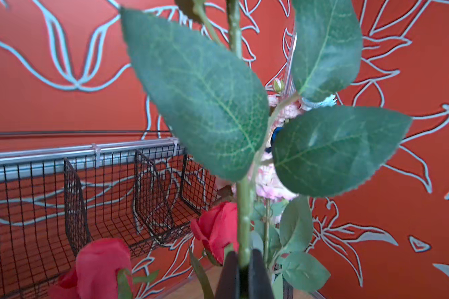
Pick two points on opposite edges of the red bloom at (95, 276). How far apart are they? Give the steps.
Physical size ≈ 4.1 cm
Endpoints: (75, 260), (117, 295)
Apparent size = √((117 - 75)² + (295 - 260)²) = 55 px
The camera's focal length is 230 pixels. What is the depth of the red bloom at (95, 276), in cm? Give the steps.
Distance = focal length × physical size / apparent size = 230 × 4.1 / 55 = 17.1 cm
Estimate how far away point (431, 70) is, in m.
0.517
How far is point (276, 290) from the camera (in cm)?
22.5
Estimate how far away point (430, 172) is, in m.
0.528
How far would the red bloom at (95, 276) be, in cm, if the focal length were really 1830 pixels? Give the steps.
Distance = focal length × physical size / apparent size = 1830 × 4.1 / 55 = 136.4 cm
